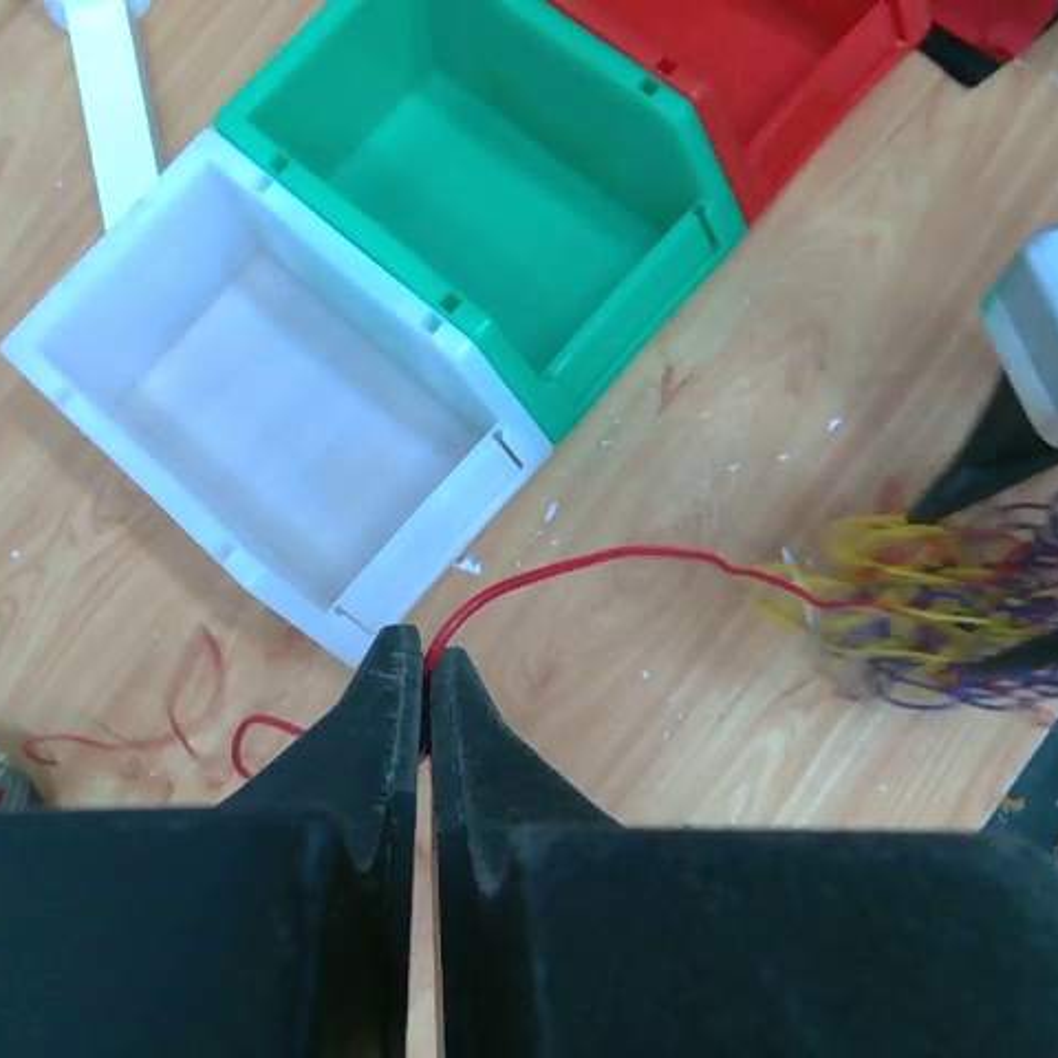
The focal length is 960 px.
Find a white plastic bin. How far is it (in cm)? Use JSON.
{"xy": [314, 419], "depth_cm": 42.8}
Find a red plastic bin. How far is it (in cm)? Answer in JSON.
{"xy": [774, 65], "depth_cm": 43.1}
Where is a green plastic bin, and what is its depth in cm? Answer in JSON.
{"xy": [470, 133], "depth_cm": 44.2}
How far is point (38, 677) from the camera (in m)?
0.423
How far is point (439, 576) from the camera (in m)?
0.383
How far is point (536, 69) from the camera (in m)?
0.388
